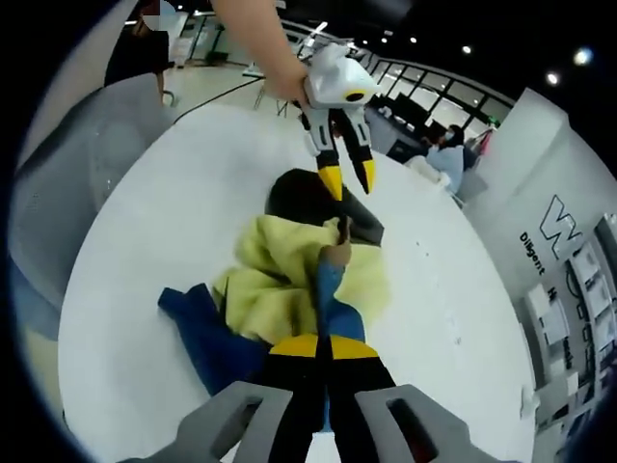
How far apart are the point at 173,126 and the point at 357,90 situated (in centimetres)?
42.6

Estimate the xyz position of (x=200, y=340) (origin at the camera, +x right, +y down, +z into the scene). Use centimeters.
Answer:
(-9.7, 8.0, 13.1)

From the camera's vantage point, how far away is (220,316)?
0.520 ft

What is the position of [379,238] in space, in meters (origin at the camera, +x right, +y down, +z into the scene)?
(0.102, -0.005, 0.346)

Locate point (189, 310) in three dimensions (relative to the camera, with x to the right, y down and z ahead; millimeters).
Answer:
(-114, 60, 145)

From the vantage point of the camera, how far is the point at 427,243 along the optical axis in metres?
0.443

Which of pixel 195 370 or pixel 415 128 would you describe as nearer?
pixel 195 370

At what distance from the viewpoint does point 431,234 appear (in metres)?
0.483

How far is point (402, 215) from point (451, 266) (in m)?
0.184

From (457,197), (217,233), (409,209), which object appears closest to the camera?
(217,233)

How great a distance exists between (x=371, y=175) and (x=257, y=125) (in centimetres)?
38.3

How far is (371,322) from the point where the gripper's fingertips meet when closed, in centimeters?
13.5

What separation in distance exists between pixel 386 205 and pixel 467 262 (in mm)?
329

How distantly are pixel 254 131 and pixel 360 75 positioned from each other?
13.75 inches

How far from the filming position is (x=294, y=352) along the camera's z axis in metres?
0.084

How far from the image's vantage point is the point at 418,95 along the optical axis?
353.1 cm

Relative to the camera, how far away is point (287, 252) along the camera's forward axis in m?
0.189

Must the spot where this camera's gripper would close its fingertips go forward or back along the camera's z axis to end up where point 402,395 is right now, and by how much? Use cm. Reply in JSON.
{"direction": "back", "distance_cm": 7.8}

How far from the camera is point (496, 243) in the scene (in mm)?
1755

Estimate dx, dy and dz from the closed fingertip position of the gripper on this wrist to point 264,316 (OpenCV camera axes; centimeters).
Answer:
(-5.7, 0.6, 2.9)

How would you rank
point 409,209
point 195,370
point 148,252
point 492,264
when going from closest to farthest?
point 195,370 < point 148,252 < point 409,209 < point 492,264

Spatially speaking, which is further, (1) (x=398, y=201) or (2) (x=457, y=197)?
(2) (x=457, y=197)

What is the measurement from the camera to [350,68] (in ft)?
0.554

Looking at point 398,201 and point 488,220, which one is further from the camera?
point 488,220

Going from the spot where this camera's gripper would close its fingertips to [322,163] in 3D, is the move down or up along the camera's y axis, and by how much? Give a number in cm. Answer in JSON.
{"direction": "up", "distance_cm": 15.4}

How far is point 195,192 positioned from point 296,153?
0.264 metres

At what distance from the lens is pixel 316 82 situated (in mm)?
189
